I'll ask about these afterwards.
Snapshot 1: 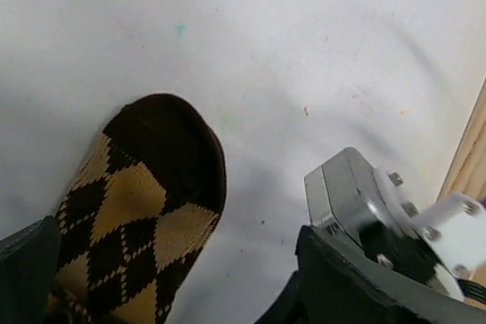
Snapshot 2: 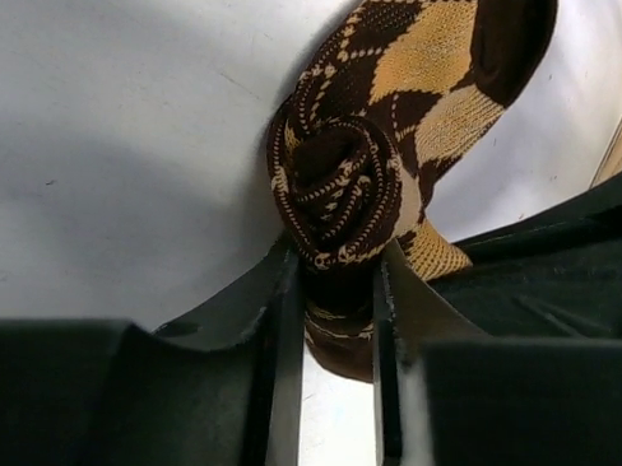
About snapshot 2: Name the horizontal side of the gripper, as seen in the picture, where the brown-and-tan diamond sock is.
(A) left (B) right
B
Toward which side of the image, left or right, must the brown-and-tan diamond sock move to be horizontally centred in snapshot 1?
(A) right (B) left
A
